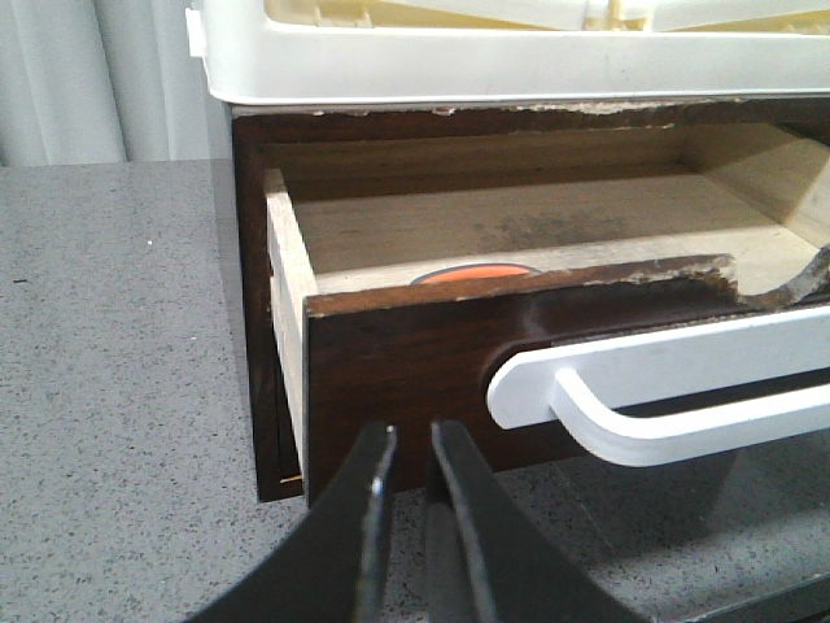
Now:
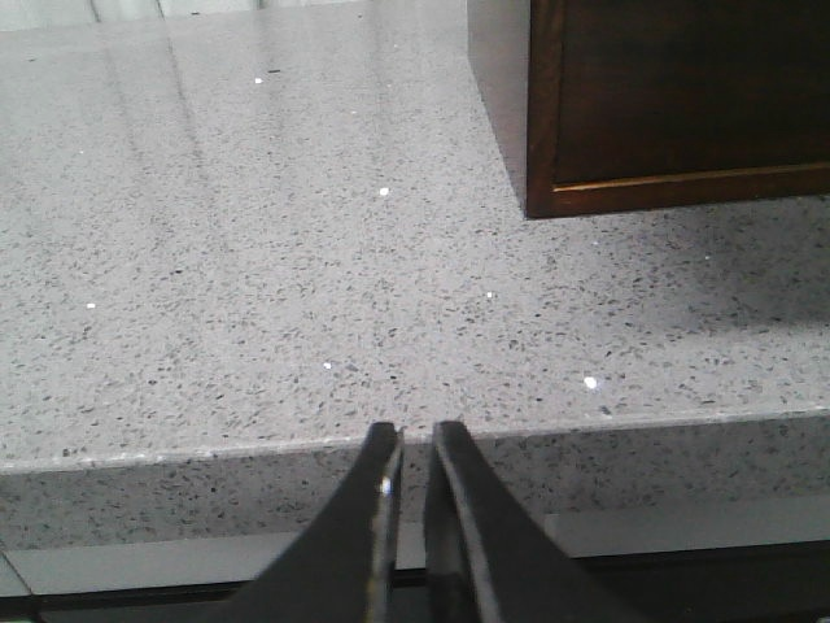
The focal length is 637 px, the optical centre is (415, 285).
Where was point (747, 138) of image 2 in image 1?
hidden
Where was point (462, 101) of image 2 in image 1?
[212, 335]
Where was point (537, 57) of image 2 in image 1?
[256, 407]
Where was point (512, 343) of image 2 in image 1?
out of view
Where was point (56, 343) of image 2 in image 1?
out of view
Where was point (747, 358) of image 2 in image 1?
out of view
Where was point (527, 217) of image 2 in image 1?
[260, 499]
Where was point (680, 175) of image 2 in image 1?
hidden
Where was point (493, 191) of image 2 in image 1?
[234, 465]
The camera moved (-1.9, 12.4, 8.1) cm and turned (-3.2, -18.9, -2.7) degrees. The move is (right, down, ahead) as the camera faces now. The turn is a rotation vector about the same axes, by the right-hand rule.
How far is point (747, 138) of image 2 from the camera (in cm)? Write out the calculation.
In image 1: hidden, so can't triangulate
Estimated depth ≈ 25.9 cm
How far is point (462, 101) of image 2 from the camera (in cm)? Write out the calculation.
In image 1: (212, 335)
Lens distortion: small
With the camera's turn undone = (212, 335) rotated by (3.2, 18.9, 2.7) degrees = (428, 293)
Parallax in y = 293 - 101 = 192 px
Pixels from centre = 293 - 285 = 8 px
Depth = (focal length · move down - pixels from centre · move ahead) / parallax = (637 · 12.4 - 8 · 8.1) / 192 = (7898.8 - 64.8) / 192 = 7834 / 192 = 40.8 cm
